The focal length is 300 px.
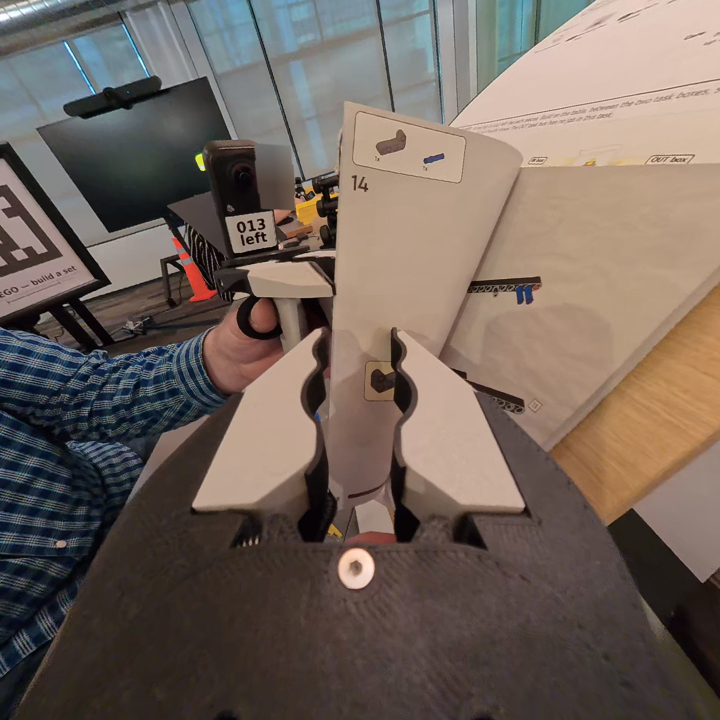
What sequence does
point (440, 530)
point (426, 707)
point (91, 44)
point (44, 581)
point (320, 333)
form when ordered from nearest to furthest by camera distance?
1. point (426, 707)
2. point (440, 530)
3. point (320, 333)
4. point (44, 581)
5. point (91, 44)

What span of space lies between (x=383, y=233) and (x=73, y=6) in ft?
17.246

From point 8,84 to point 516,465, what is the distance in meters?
6.423

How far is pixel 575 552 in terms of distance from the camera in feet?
0.182

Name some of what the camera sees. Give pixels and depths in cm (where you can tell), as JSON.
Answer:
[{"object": "dark screen", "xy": [136, 156], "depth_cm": 302.5}, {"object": "orange cone", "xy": [197, 276]}, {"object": "large printed sheet", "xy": [623, 97], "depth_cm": 15.2}, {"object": "white Lego instruction booklet", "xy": [409, 253], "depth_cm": 14.6}]

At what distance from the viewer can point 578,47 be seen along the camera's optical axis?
0.218 m

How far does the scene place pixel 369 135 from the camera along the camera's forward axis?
125 mm

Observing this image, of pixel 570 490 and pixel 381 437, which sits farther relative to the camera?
pixel 381 437

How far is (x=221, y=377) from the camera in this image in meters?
0.302

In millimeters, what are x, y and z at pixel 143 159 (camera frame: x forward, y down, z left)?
(3049, -2023, 2186)

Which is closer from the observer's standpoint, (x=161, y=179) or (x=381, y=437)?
(x=381, y=437)

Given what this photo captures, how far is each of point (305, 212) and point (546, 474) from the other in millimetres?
2041

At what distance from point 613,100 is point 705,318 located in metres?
0.135

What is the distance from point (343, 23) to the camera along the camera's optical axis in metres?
3.829

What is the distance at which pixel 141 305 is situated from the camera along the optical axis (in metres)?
4.149

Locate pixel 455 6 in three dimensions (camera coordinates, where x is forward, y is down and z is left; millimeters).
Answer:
(3804, -4456, -1202)

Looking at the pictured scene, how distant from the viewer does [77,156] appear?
2.957 meters

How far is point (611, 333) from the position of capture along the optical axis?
112mm
